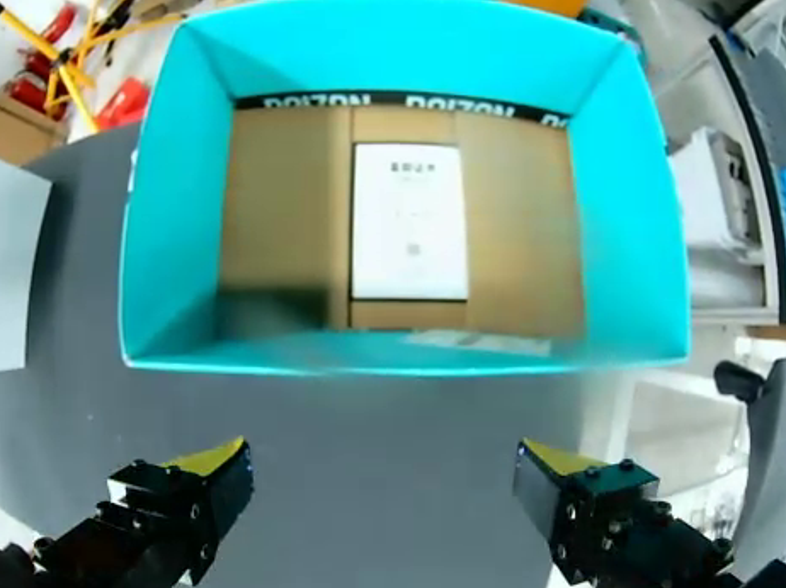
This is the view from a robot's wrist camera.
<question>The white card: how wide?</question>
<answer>112 millimetres</answer>
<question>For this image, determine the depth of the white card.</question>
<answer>347 millimetres</answer>
